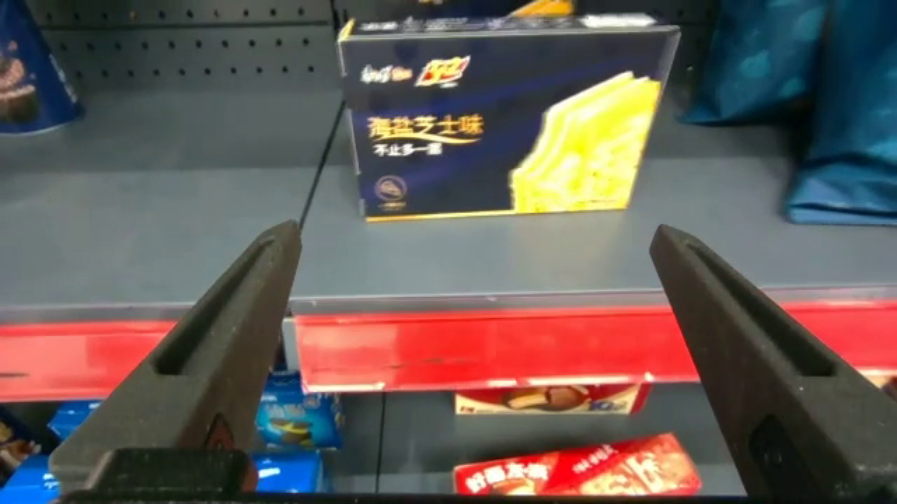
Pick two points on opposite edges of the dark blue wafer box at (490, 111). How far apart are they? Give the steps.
Real size ≈ 16.4 cm
Endpoints: (350, 118), (659, 103)
Size in the image = √((659 − 350)² + (118 − 103)²) = 309 px
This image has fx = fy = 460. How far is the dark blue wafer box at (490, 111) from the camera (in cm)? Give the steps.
Depth = focal length × real size / size in the image = 460 × 16.4 / 309 = 24.4 cm
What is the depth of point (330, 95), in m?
0.439
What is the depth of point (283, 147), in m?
0.359
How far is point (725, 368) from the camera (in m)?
0.092
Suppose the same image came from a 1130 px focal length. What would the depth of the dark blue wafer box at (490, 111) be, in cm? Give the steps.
Depth = focal length × real size / size in the image = 1130 × 16.4 / 309 = 60.0 cm
